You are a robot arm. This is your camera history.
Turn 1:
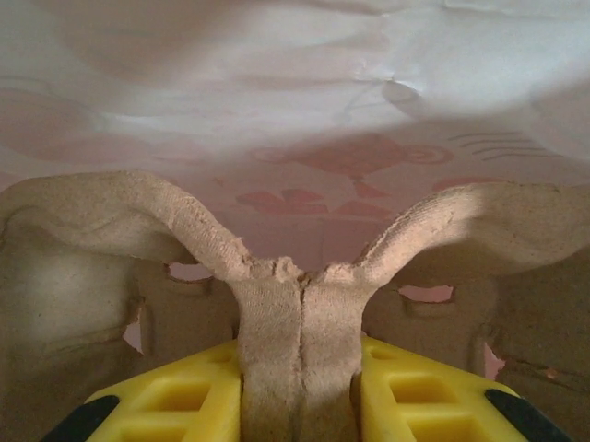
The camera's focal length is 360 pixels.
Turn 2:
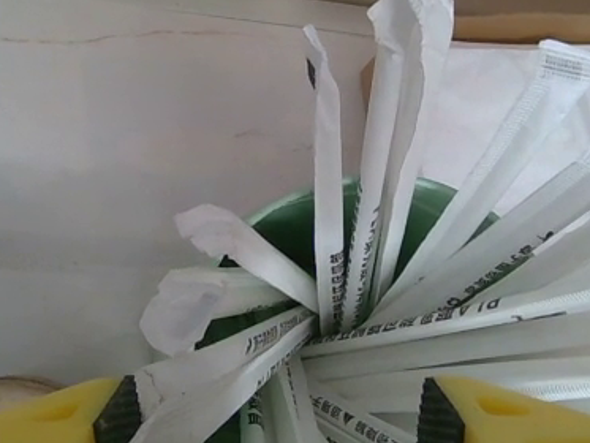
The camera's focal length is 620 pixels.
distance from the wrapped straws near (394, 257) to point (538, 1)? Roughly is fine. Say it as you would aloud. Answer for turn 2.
Two hundred seventy-seven millimetres
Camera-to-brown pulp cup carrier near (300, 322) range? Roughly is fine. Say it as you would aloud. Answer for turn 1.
Sixty-five millimetres
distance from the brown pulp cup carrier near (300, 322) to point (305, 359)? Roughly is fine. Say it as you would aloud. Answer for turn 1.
Seven millimetres
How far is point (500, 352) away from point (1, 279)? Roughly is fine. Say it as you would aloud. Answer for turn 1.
One hundred forty-four millimetres
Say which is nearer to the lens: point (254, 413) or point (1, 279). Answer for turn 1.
Point (254, 413)
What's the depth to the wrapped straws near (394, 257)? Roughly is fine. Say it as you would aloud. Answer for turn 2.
One hundred seventy-six millimetres
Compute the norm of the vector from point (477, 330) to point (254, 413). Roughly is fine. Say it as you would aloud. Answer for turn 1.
Seventy-eight millimetres
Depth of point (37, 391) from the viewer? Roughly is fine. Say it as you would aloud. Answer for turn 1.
One hundred two millimetres
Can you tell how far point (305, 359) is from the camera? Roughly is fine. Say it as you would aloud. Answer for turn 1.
Sixty-five millimetres
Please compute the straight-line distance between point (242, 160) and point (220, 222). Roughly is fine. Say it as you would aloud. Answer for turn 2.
One hundred eighty-two millimetres
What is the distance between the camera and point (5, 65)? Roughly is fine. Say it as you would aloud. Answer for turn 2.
Two hundred ninety-seven millimetres
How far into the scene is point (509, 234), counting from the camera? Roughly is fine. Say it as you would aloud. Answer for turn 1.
Seventy-seven millimetres
